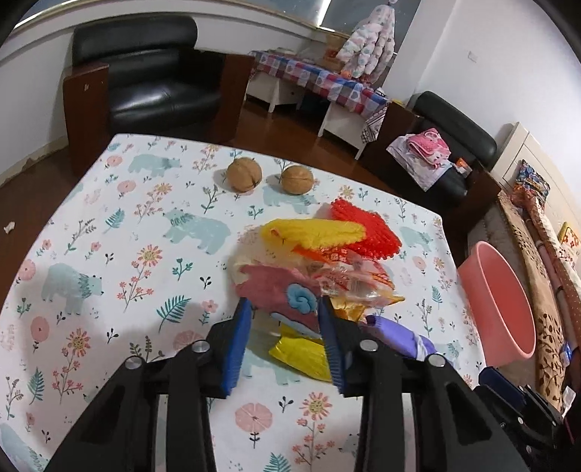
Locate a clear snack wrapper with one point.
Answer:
(348,280)

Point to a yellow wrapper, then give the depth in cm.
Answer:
[299,351], 12.7 cm

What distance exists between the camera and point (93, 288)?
123mm

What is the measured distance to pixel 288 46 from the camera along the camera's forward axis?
1.744 metres

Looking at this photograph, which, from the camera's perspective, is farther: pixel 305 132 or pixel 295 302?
pixel 305 132

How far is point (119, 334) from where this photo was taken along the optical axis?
11.3 cm

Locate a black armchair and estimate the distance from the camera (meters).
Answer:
[153,77], 0.866 meters

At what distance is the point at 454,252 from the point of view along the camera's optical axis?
48.37 inches

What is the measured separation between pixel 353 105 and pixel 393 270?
4.967ft

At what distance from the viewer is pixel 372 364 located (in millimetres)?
66

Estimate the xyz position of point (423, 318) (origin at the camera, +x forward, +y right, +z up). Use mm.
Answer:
(202, 140, -84)

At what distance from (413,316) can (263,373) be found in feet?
0.522

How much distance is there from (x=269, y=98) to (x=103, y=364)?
6.917 ft

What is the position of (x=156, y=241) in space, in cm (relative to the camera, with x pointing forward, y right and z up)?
(17.0, -11.2, -0.3)

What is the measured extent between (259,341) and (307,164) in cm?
131.7

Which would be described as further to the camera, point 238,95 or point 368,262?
point 238,95

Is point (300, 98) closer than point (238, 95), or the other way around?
point (238, 95)

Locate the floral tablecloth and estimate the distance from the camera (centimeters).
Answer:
(138, 235), 16.7 centimeters

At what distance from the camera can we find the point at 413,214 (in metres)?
0.318

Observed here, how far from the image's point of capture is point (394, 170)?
55.16 inches

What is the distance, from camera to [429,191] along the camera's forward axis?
128.7 centimetres

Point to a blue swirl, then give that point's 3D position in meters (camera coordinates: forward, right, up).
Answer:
(301, 298), at (0.137, 0.007, -0.038)
